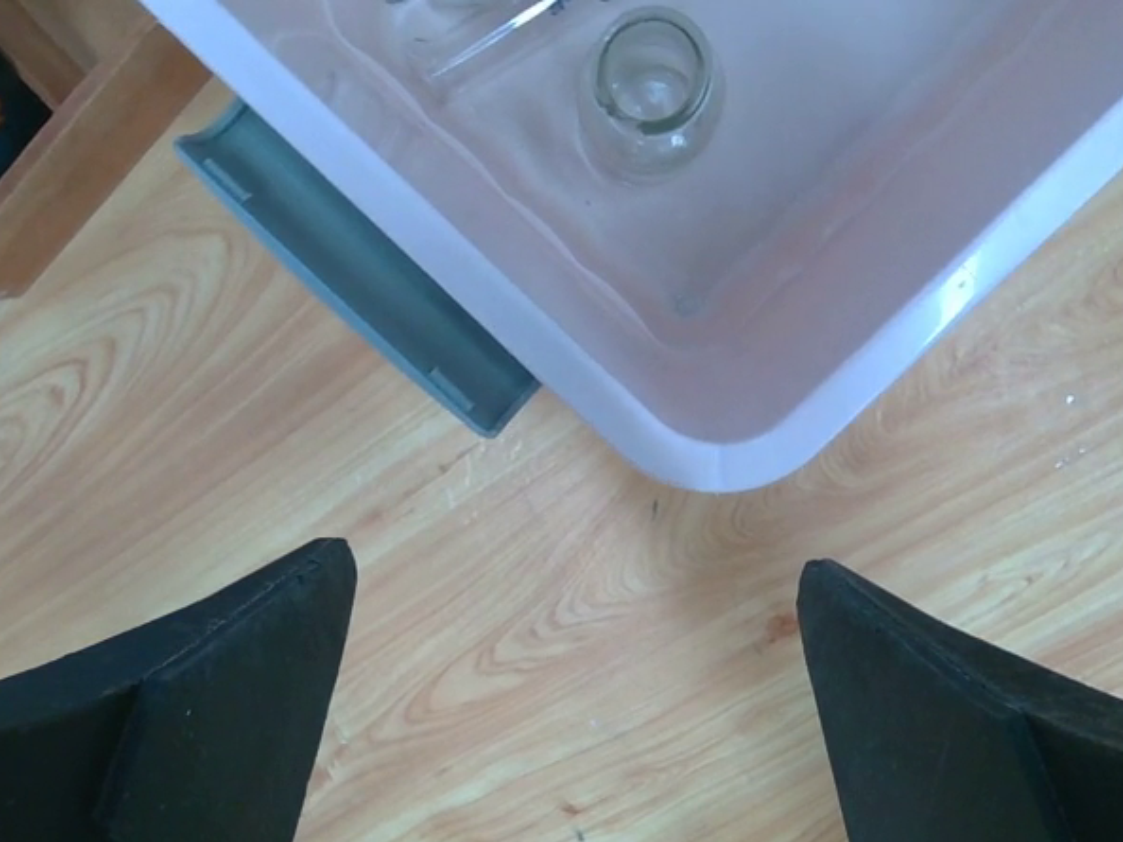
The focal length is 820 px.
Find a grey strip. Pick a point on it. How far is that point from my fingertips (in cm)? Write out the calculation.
Where the fingertips would meet: pixel (571, 564), depth ≈ 14.9 cm
Grey strip: pixel (367, 265), depth ≈ 19.9 cm
Forward = object depth - fingertip depth = 19.9 - 14.9 = 5.0 cm
Right of the fingertips ≈ -5.0 cm
Down from the fingertips ≈ -6.6 cm
Total distance = √(forward² + right² + down²) = √(5.0² + (-5.0)² + (-6.6)²) = 9.7 cm
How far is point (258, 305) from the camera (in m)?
0.332
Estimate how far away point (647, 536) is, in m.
0.341
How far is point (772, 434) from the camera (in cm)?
18.2
